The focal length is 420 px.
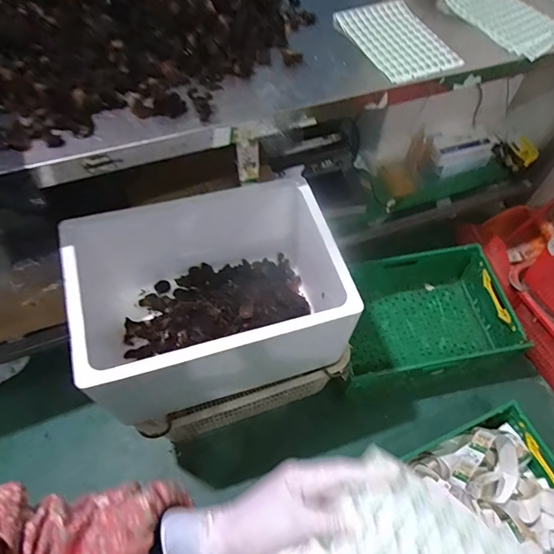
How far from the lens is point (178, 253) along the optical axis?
3.809ft

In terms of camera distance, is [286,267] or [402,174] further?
[402,174]

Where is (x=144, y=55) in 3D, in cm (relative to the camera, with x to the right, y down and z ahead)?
(-26.5, -44.7, 91.6)

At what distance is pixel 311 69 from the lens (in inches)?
38.04

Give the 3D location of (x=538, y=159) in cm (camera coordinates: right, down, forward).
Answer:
(99.3, -44.1, 157.1)

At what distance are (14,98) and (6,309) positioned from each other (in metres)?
0.683

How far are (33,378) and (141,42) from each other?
3.607ft

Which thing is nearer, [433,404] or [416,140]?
[433,404]

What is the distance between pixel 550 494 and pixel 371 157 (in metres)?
1.197

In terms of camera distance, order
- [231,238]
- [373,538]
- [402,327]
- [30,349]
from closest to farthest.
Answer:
[373,538]
[231,238]
[30,349]
[402,327]

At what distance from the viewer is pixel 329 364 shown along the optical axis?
3.636ft

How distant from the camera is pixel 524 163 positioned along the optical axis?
159.5 centimetres

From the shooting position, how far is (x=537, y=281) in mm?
1308

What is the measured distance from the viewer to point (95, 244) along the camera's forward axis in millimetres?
1036

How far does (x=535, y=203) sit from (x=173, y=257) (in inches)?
56.18

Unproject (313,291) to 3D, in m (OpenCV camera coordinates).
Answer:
(0.111, 0.044, 1.233)

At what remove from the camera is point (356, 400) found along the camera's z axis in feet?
4.406

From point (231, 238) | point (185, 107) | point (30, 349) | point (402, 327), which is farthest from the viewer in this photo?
point (402, 327)

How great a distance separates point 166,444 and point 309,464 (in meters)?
1.064

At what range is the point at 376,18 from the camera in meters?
1.069

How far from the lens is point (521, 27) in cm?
105.7

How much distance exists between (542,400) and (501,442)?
1.146 feet

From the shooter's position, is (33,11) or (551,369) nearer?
(33,11)
